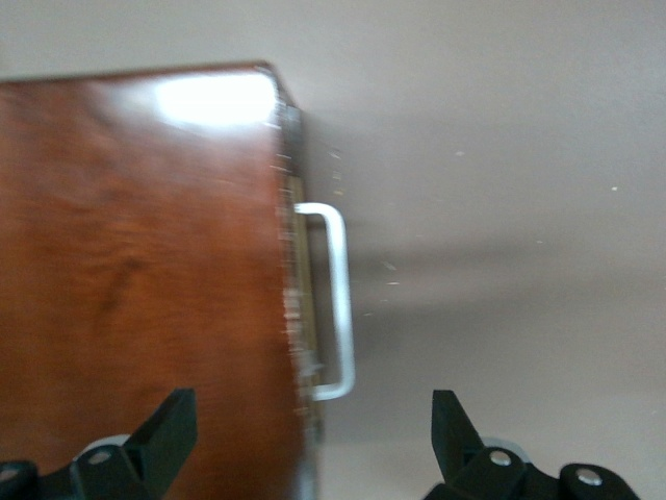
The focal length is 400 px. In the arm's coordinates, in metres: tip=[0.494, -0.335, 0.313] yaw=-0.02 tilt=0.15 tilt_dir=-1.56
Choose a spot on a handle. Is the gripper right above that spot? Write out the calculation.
Handle: pixel (336, 236)
Going straight down, the gripper lands at: (325, 241)
Gap right in the image ≈ 0.012 m
Gap up in the image ≈ 0.033 m
Image right, in the arm's axes = (cos(yaw), sin(yaw)) = (cos(-0.02), sin(-0.02)) = (1.000, -0.020)
Image up, in the arm's axes = (-sin(yaw), cos(yaw)) = (0.020, 1.000)
Move = gap right * image right + gap up * image up = 0.012 * (1.000, -0.020) + 0.033 * (0.020, 1.000) = (0.013, 0.033) m
New position = tip + move = (0.494, -0.335) + (0.013, 0.033) = (0.507, -0.302) m
Length of the move = sqrt(0.013^2 + 0.033^2) = 0.035 m
Lined up (within 0.02 m)? 0.035 >= 0.02, so no
